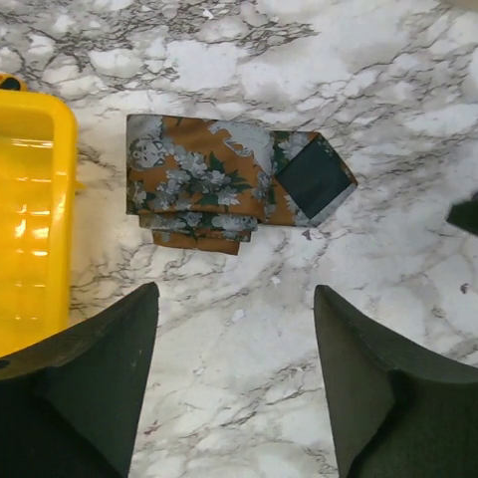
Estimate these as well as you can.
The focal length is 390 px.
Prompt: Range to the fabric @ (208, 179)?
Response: About 25.9 cm

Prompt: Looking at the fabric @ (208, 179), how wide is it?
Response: About 9.0 cm

